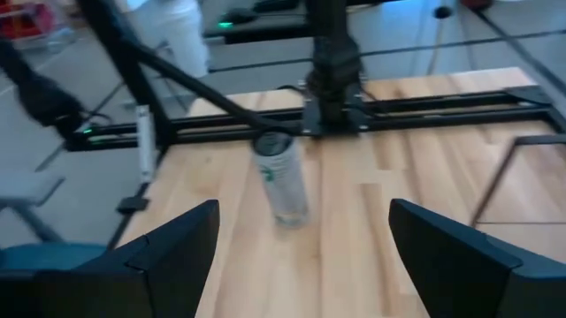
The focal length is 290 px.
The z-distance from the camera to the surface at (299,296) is 0.363 m.
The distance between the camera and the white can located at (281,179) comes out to 0.357 m.
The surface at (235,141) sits 0.607 m from the camera.
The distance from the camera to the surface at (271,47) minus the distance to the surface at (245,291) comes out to 2.556 m.
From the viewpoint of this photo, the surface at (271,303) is 0.363 m away.
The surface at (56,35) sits 4.014 m from the camera.
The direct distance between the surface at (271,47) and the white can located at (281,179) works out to 2.841 m.
